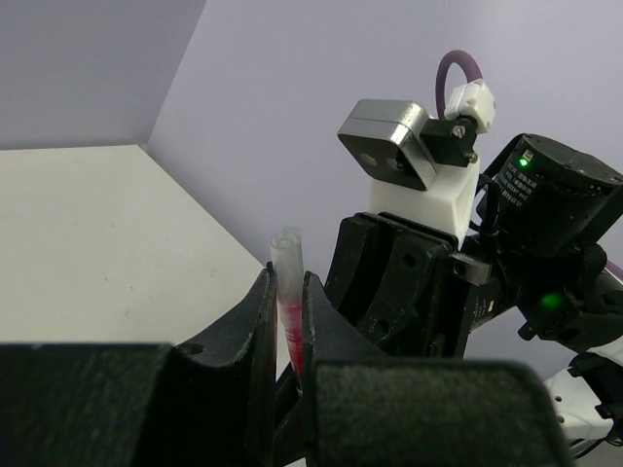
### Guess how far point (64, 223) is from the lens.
Around 22.6in.

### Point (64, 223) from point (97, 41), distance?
Around 12.0in.

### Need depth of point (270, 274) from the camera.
Around 5.4in.

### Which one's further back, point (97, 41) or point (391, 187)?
Point (97, 41).

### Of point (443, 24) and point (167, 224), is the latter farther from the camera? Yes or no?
Yes.

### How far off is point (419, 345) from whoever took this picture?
Around 7.0in.

